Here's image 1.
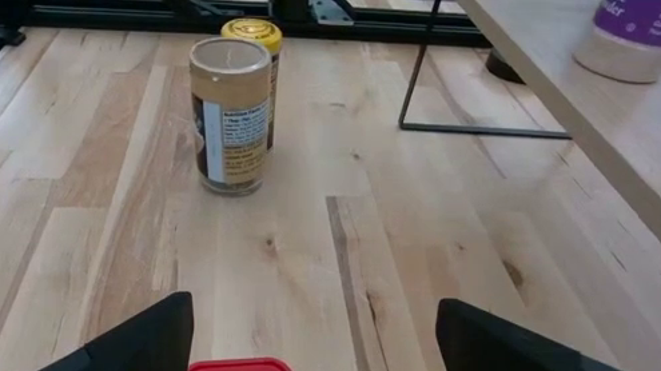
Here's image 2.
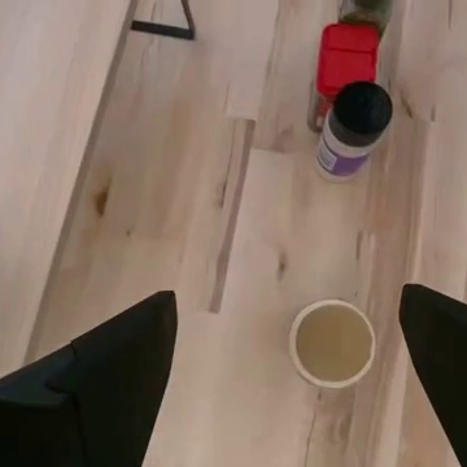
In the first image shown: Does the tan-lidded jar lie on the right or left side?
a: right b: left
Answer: b
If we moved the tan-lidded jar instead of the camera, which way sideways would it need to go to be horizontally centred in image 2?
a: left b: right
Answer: a
